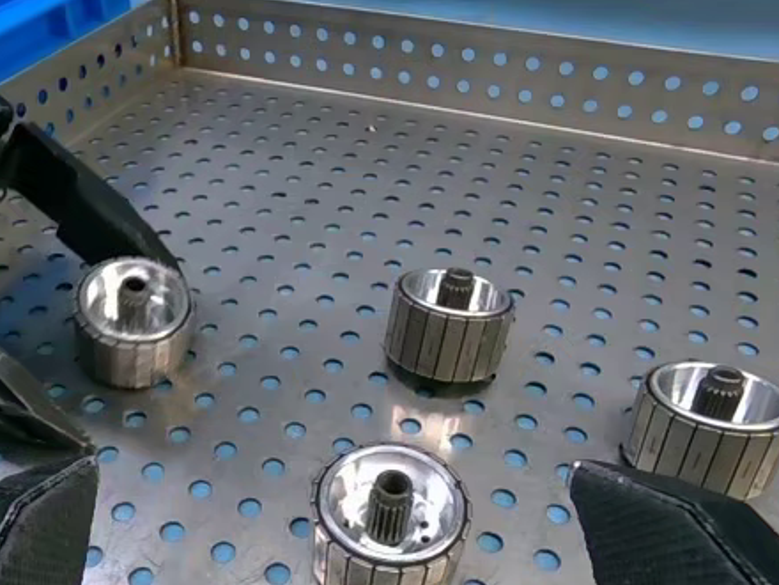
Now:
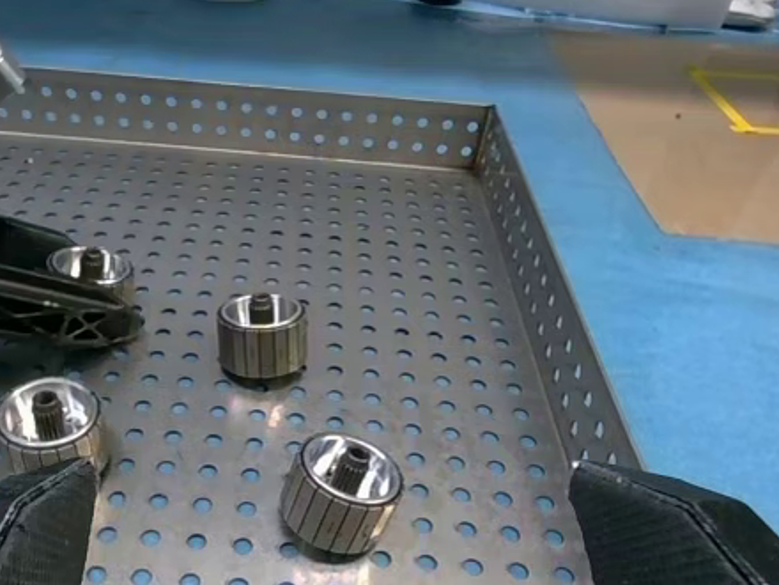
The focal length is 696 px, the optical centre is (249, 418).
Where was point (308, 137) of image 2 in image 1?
[750, 130]
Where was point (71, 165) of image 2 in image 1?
[424, 139]
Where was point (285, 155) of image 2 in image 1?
[707, 151]
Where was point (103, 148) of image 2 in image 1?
[463, 120]
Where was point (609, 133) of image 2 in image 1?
out of view
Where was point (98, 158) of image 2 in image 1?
[456, 133]
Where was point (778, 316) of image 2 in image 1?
out of view
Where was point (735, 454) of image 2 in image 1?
out of view
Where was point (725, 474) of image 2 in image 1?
out of view
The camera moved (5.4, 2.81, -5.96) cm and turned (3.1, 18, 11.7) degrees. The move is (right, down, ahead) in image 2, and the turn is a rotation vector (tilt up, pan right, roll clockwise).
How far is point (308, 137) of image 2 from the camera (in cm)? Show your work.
Match in image 1: (750, 130)
Lens distortion: too large to triangulate
Estimated depth ≈ 42.0 cm
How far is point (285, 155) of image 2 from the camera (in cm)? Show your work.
Match in image 1: (707, 151)
Lens distortion: too large to triangulate
Estimated depth ≈ 42.6 cm
